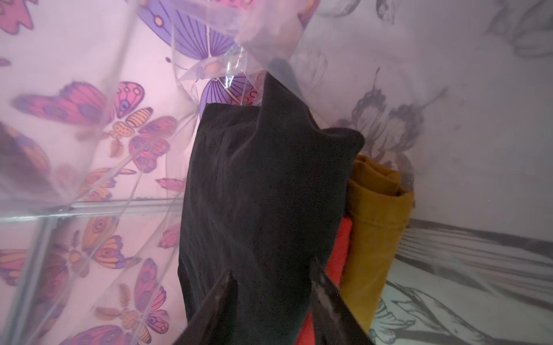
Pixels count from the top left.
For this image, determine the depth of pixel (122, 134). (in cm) 35.7 centimeters.
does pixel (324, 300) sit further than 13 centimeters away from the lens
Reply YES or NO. NO.
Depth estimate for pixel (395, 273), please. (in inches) 5.1 inches.
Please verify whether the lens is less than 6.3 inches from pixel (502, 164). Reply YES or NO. YES.
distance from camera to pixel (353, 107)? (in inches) 6.5 inches.
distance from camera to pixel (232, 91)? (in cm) 31.8 centimeters.
